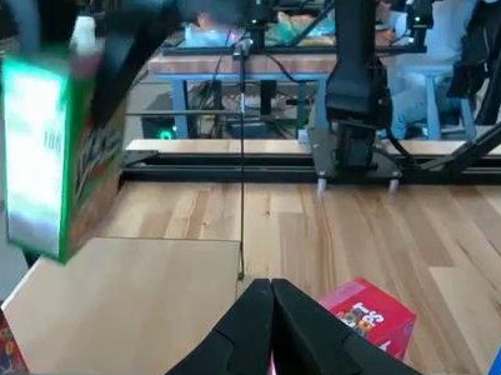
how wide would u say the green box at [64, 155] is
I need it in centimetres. 7.9 cm
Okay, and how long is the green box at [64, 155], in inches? 4.9 in
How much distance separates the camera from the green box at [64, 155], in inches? 8.9 in
